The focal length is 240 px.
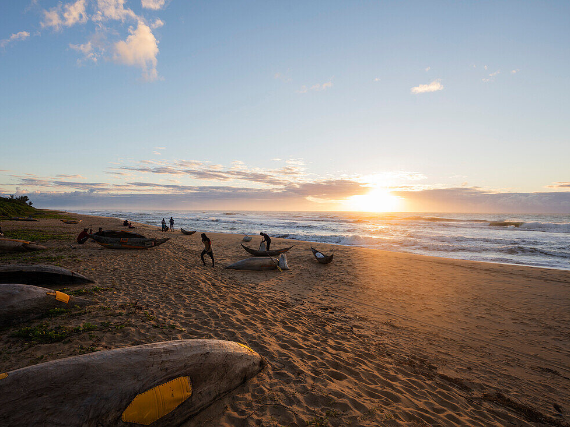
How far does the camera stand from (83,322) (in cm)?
492

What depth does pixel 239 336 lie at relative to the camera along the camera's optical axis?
5.50 m

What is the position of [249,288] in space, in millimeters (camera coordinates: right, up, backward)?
(-1430, -3029, -9699)

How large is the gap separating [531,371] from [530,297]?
6.47 metres

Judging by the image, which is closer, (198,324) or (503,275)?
(198,324)

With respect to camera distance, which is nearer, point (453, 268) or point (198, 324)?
point (198, 324)

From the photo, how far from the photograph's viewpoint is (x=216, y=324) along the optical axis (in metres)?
5.96

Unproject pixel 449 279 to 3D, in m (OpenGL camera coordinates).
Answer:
(8.39, -3.45, -12.71)

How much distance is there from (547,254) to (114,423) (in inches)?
1149

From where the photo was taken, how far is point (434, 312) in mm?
8600

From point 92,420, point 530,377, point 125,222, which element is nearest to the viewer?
point 92,420

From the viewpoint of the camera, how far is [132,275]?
353 inches

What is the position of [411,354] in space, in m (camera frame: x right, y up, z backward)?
(3.00, -3.40, -5.91)

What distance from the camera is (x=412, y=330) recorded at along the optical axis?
7.20 meters

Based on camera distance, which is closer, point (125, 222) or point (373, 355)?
point (373, 355)

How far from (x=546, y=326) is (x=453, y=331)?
10.8ft

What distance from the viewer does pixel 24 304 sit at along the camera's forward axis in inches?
183

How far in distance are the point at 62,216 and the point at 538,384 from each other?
59.0 metres

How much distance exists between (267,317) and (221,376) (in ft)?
11.2

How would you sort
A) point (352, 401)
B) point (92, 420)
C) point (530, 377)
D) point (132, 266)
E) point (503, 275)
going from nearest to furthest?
point (92, 420), point (352, 401), point (530, 377), point (132, 266), point (503, 275)

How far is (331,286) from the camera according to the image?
11047 mm

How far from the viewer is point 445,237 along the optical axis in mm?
28464

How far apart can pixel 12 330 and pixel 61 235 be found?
58.6ft
